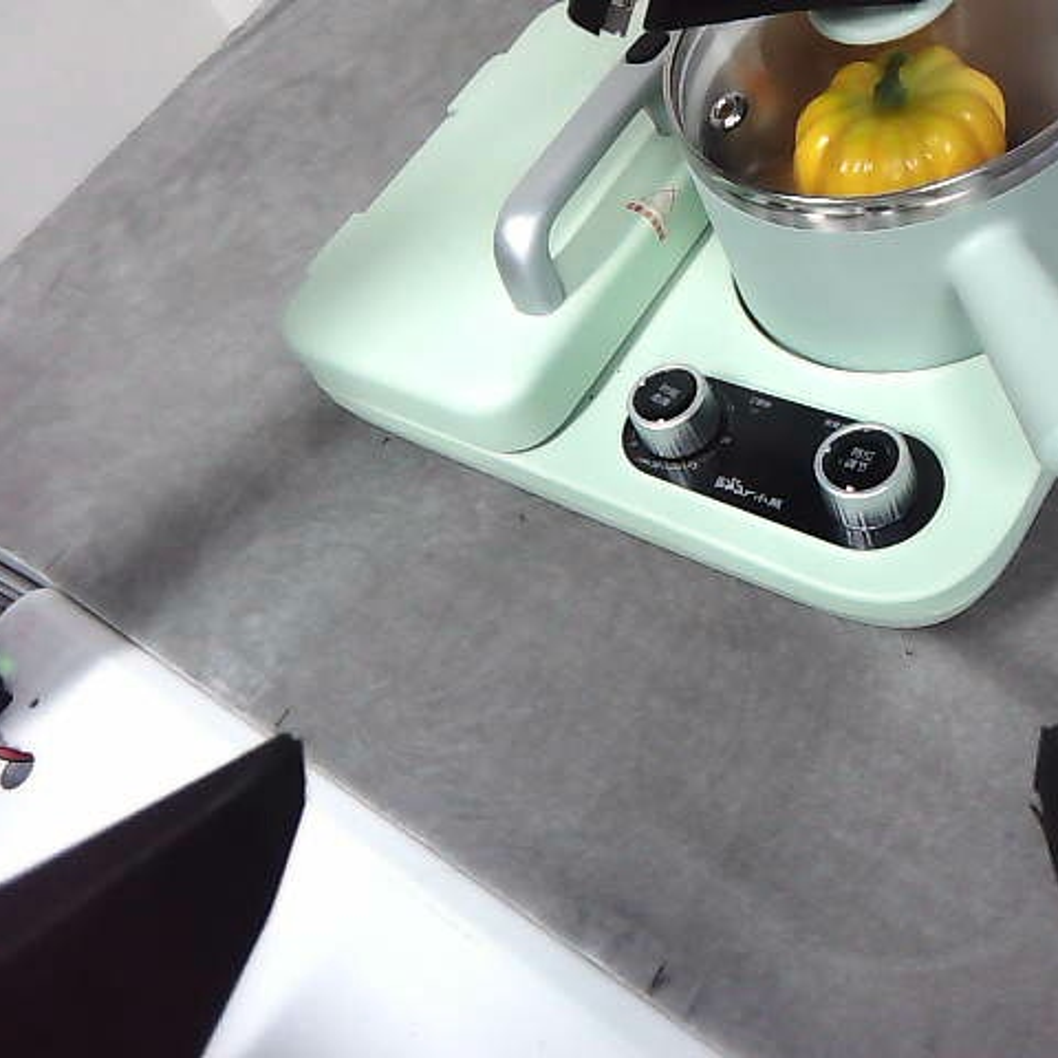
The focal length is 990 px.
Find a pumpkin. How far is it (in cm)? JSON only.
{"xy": [900, 122], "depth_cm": 37.3}
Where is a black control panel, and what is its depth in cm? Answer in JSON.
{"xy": [774, 461], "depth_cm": 37.4}
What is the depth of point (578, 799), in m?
0.39
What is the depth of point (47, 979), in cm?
7.9
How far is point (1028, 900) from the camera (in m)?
0.32
